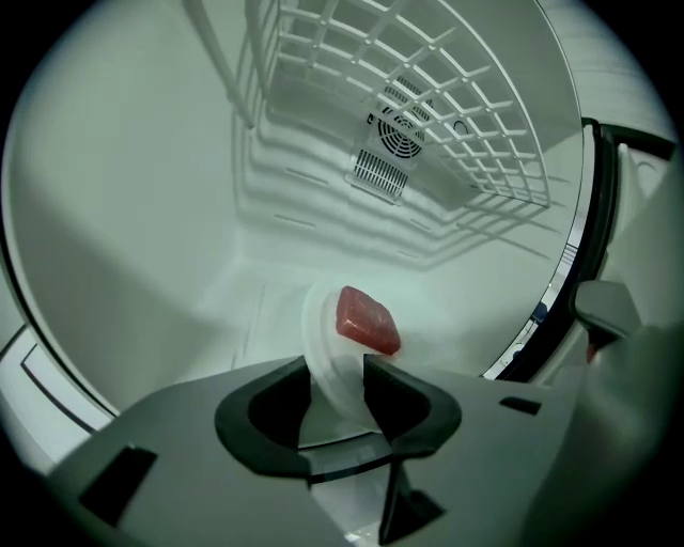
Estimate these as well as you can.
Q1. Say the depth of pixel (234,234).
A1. 17.0cm.

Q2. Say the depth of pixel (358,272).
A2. 26.5cm.

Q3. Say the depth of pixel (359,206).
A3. 21.8cm.

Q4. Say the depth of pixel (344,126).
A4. 16.0cm.

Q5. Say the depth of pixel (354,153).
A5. 18.1cm.

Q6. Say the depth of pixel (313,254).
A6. 22.7cm.

